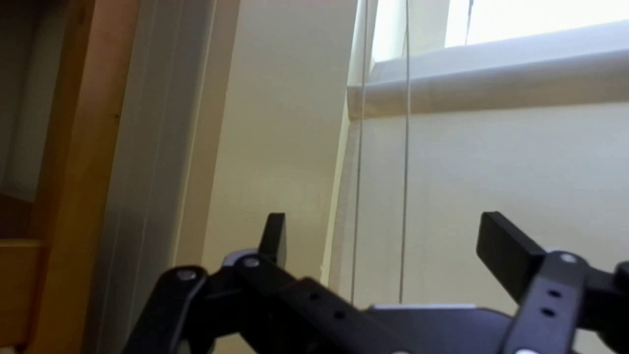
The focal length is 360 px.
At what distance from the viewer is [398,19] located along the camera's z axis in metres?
0.305

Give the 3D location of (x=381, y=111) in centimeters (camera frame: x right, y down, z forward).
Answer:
(4.1, -4.3, 22.9)

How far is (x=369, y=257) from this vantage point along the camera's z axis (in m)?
0.247

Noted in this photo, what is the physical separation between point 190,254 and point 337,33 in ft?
0.873

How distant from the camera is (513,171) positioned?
0.200 m

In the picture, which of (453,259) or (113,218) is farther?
(113,218)

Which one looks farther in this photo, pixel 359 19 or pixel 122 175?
pixel 122 175

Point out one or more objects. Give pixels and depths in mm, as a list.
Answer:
- bed post (93,148): 346 mm

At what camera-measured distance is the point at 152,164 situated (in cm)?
47.4

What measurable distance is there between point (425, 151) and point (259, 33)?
0.205 meters

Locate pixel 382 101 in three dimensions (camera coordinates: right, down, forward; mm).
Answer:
(41, -49, 226)

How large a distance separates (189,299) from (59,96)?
369 mm

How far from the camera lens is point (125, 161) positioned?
20.75 inches

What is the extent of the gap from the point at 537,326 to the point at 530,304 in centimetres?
1.0

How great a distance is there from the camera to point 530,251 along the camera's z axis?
0.125 metres

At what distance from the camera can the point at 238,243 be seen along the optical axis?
0.318 m

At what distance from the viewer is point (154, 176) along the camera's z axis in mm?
465

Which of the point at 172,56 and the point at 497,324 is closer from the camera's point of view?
the point at 497,324
